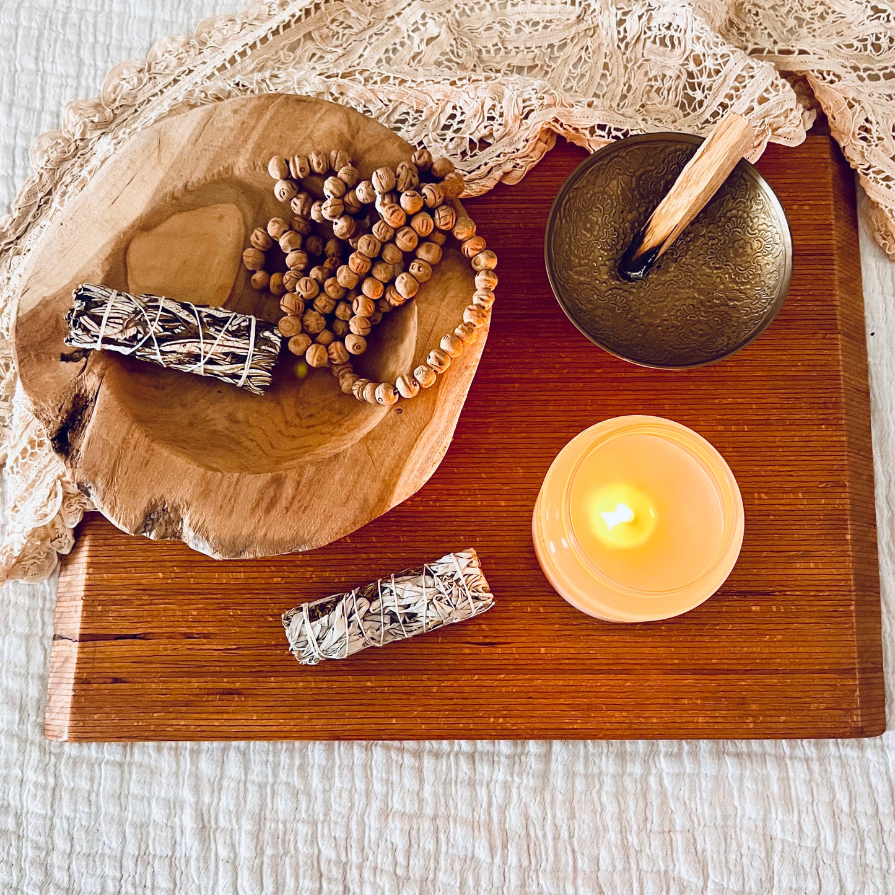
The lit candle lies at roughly 587mm from the camera.
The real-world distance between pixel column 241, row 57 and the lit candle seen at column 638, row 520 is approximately 312mm.
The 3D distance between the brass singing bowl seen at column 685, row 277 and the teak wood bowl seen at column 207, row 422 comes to 237mm.
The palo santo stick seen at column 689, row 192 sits 549mm from the camera.
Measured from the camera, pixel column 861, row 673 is 612mm away.
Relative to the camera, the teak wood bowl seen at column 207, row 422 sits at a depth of 577mm.
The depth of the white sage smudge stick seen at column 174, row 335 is 557mm.
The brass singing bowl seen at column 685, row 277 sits 600mm from the camera.
